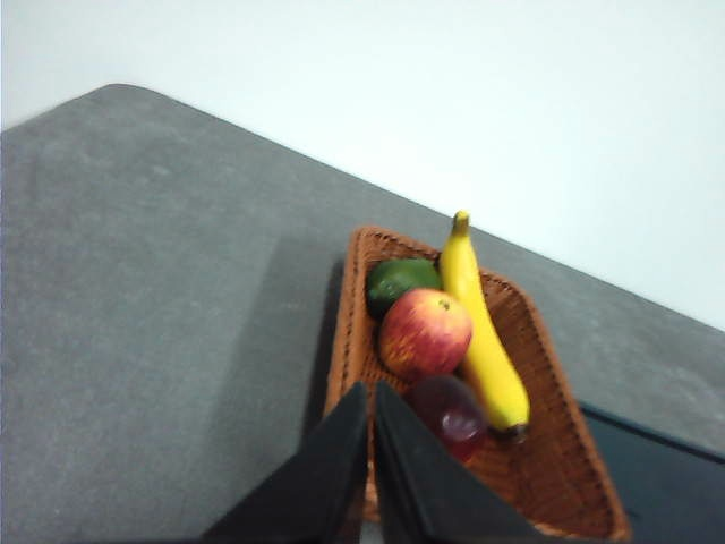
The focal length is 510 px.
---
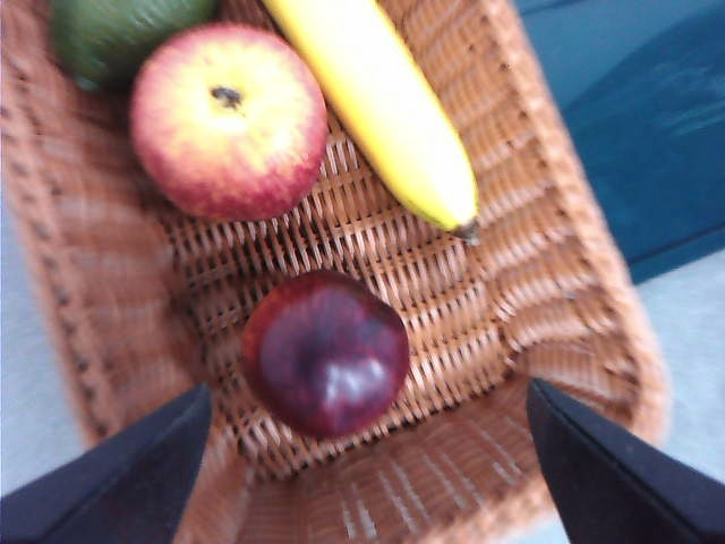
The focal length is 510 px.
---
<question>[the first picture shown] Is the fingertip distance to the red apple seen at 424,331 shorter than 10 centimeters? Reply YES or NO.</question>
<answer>NO</answer>
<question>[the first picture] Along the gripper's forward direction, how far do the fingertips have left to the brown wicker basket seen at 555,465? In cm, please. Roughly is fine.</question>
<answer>19 centimeters</answer>
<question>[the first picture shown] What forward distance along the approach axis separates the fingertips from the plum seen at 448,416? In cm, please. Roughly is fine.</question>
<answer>16 centimeters</answer>
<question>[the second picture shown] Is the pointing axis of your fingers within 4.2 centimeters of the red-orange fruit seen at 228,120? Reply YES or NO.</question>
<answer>NO</answer>
